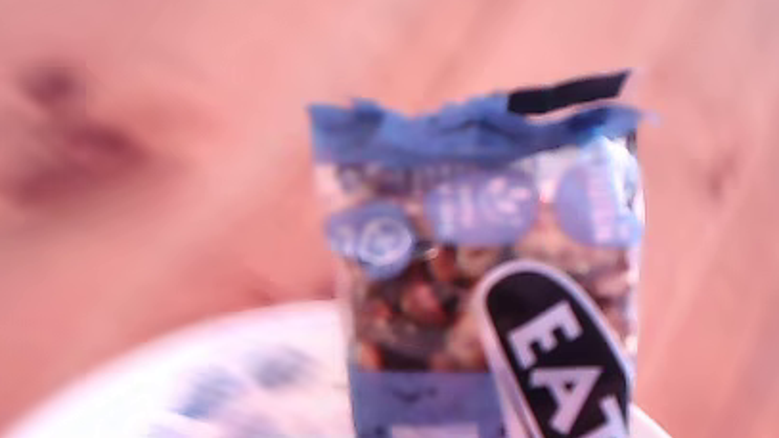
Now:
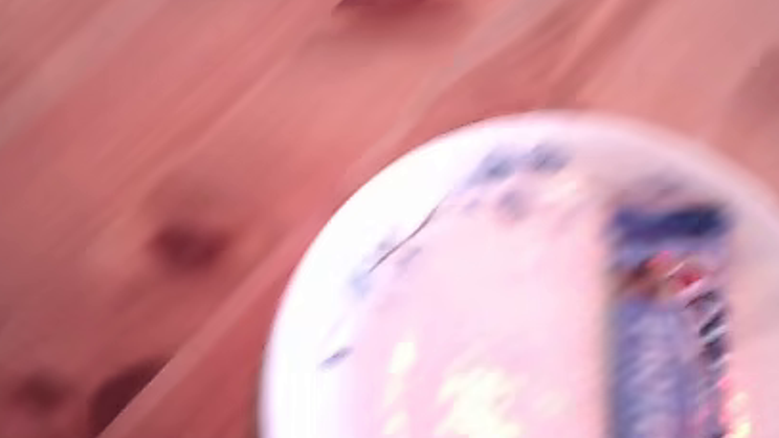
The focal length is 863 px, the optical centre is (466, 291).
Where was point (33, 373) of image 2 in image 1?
out of view
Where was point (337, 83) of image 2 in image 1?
out of view
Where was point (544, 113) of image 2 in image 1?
[299, 288]
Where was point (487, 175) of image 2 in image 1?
[196, 407]
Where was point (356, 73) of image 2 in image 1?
[27, 282]
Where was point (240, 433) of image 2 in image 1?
out of view
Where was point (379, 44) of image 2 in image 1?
[59, 236]
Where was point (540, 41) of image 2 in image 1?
[285, 192]
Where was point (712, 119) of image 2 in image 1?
hidden
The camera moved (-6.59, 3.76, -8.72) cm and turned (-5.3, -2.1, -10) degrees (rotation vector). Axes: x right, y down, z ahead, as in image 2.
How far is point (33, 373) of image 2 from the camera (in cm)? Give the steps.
Match in image 1: out of view, so can't triangulate
Estimated depth ≈ 28.3 cm
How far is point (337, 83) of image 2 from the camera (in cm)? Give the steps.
Match in image 1: out of view, so can't triangulate
Estimated depth ≈ 32.5 cm
